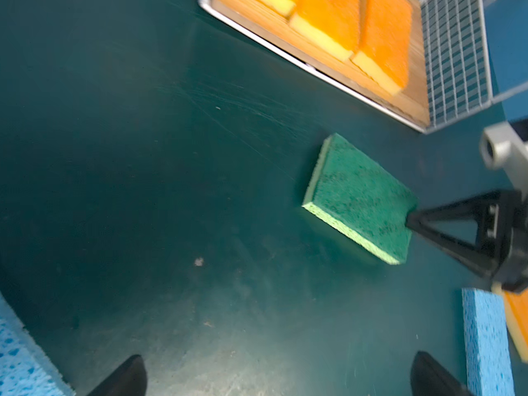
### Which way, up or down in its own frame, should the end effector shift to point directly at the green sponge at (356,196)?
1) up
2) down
2

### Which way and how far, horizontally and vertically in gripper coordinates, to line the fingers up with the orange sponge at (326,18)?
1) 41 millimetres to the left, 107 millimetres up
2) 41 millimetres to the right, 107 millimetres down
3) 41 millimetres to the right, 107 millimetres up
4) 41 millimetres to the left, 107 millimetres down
3

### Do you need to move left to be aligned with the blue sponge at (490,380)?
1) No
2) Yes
1

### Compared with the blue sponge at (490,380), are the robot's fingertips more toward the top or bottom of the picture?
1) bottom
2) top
2

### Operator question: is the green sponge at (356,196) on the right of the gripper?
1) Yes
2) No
1

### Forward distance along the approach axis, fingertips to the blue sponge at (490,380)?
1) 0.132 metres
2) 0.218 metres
1

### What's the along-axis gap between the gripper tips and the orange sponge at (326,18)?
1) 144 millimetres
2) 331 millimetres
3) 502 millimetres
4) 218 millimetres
4

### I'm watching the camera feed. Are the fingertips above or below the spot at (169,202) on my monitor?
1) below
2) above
1

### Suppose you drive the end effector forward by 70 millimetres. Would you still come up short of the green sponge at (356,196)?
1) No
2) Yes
2

